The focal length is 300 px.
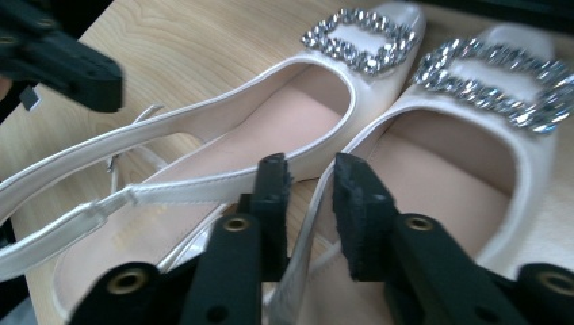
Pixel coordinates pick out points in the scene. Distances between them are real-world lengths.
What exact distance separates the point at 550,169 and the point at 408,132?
0.065m

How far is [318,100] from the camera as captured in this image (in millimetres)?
187

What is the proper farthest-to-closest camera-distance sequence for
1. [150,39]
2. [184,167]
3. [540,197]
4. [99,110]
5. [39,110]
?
[39,110]
[150,39]
[184,167]
[99,110]
[540,197]

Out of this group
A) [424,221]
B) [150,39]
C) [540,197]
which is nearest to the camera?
[424,221]

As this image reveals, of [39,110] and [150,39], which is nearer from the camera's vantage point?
[150,39]

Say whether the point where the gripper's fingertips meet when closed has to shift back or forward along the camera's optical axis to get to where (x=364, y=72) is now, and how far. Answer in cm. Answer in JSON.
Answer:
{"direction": "forward", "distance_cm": 2.9}

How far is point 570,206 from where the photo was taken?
0.127 metres

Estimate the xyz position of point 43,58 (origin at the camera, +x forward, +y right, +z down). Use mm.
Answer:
(135, -112, -48)

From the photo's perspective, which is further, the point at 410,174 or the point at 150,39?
the point at 150,39

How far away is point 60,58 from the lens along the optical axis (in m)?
0.137

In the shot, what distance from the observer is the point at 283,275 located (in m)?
0.081

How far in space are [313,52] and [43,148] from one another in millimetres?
321

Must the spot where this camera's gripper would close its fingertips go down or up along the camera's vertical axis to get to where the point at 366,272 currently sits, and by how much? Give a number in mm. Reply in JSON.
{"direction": "down", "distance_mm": 23}

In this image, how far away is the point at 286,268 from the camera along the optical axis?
0.081 metres

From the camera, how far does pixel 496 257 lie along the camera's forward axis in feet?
0.330

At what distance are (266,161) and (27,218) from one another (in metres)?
0.306

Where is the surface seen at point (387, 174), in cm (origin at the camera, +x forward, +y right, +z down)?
(16.3, 5.6, 0.7)

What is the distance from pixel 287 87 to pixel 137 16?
26.6 cm

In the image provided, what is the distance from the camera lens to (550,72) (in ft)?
0.375

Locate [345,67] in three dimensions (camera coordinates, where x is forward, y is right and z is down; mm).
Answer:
(145, 29, -47)

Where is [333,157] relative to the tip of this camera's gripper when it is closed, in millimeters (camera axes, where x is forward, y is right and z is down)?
(26, 13, -9)

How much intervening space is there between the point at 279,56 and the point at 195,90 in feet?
0.261

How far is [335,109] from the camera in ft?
0.592

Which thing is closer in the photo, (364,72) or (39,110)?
(364,72)

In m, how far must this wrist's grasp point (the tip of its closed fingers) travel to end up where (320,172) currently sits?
0.032

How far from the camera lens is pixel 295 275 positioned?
0.083 m

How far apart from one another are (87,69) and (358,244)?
14.6cm
